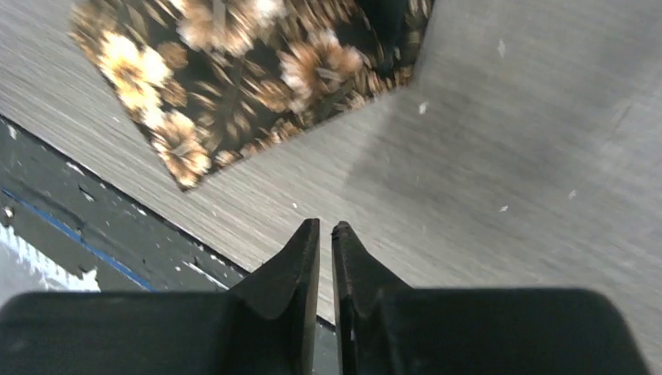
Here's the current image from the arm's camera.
Question: I need to know: is pixel (376, 105) over 8.3 cm from the camera? Format: JSON
Answer: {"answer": true}

Question: What's the distance to pixel (88, 157) from the camera position, in centimeters? A rough figure will do. Format: JSON
Answer: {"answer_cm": 24}

Question: Is pixel (595, 268) nearer to the camera than pixel (105, 188), or the other way round? Format: JSON
Answer: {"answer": "pixel (595, 268)"}

Question: Say which is more distant from the camera: pixel (502, 18) or pixel (65, 232). Format: JSON
Answer: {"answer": "pixel (65, 232)"}

Question: From the camera, how far is pixel (562, 87), in centimeters? A rough figure will do. Format: JSON
Answer: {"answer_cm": 12}

